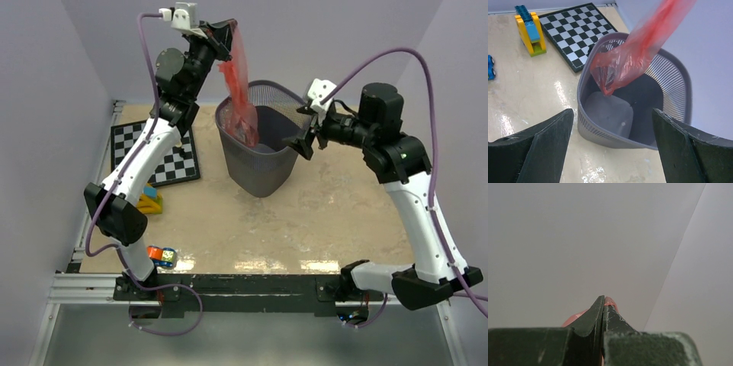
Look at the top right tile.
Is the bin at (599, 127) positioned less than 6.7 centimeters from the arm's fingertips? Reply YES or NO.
NO
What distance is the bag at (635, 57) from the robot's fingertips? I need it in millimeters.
I'd put it at 177 millimeters.
